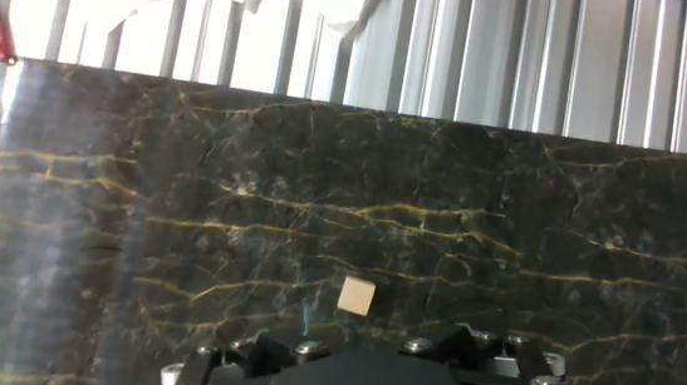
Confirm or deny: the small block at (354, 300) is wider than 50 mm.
Nope

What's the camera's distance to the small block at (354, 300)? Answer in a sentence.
The estimated depth of the small block at (354, 300) from the camera is 0.371 m.

